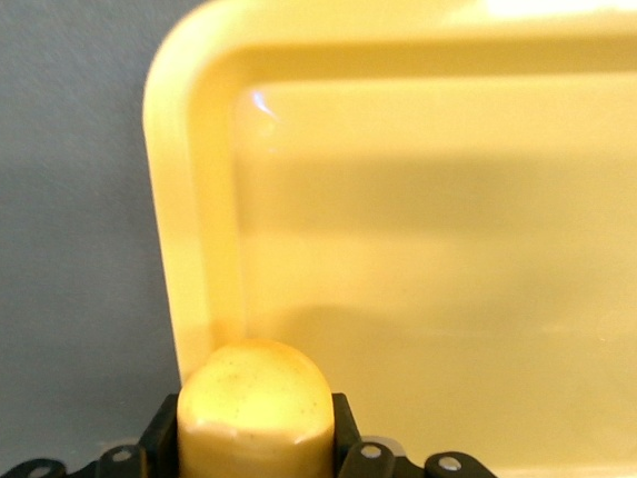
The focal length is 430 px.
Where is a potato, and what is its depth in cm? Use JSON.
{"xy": [255, 417], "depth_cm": 11.8}
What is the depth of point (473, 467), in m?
0.106
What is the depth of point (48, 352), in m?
0.196
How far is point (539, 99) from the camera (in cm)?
15.9
